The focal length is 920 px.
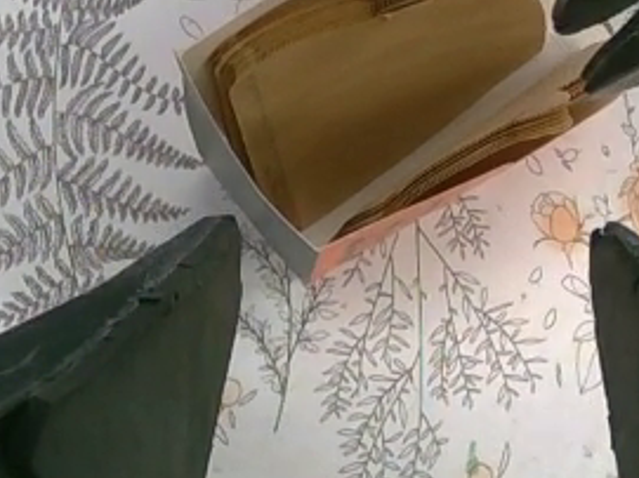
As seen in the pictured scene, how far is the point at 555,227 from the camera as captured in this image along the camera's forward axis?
12.66 inches

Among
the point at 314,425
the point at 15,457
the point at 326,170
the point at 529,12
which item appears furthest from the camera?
the point at 314,425

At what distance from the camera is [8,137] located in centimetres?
32.9

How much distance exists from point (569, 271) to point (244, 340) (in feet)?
0.37

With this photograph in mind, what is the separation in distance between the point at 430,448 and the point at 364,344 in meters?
0.04

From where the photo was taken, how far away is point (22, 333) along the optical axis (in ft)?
0.33

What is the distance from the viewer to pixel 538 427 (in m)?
0.31

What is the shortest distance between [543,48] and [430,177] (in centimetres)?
6.3

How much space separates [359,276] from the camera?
32.0 centimetres

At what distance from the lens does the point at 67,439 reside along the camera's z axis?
8.5cm

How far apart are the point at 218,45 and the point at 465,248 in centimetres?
14.2

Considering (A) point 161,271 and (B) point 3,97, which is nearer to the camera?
(A) point 161,271

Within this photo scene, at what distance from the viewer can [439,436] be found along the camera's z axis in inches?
12.27

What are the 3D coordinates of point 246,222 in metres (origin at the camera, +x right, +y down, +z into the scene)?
(-0.024, -0.006, 0.323)

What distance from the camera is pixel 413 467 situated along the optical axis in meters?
0.31

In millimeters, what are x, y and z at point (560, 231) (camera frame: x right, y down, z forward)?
(85, -3, 321)

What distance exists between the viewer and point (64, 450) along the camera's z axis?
84 mm

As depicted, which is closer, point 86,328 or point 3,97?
point 86,328

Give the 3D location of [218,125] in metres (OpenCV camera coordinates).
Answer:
(-0.023, -0.026, 0.211)

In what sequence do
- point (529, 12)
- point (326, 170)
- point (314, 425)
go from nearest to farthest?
point (326, 170)
point (529, 12)
point (314, 425)

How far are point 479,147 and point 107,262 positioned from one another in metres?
0.16

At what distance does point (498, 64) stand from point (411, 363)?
120 millimetres

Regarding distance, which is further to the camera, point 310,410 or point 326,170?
point 310,410
